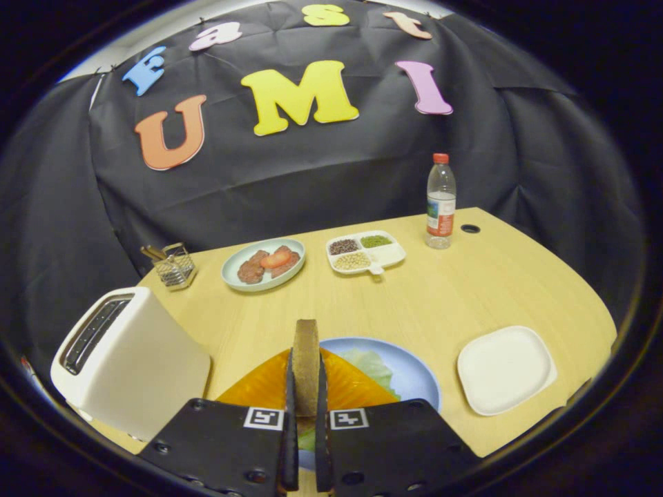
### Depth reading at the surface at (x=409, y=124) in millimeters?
The surface at (x=409, y=124) sits about 633 millimetres away.

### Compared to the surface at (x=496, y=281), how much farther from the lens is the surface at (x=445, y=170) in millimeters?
Around 54 millimetres, I think.

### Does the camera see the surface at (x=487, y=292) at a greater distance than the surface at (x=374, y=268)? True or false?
False

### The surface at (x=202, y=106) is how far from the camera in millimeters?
Its depth is about 518 millimetres.

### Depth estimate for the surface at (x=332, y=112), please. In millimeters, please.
Approximately 606 millimetres.

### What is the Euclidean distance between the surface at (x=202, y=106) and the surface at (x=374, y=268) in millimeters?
About 821 millimetres, straight-line.

